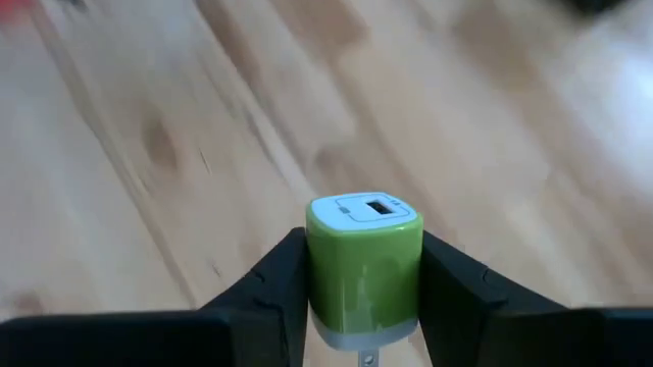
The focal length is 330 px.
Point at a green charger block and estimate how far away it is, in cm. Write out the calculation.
Location: (363, 225)
Edges: (310, 271), (418, 271)
Span in pixels = 418 − 310 = 108 px
Physical span ≈ 2.8 cm
Distance from the camera = focal length × physical span ÷ span in pixels = 330 × 2.8 ÷ 108 = 8.6 cm
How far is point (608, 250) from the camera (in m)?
0.19
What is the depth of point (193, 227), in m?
0.19
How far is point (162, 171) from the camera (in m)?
0.20
